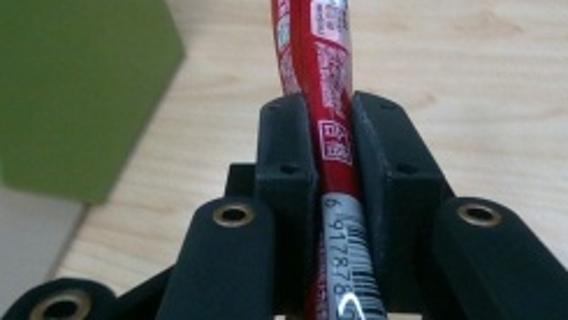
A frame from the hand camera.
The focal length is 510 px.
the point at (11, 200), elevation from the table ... 2 in
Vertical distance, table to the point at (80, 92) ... 2 in
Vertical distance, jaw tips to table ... 5 in
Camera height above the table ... 8 in
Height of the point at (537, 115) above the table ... 0 in
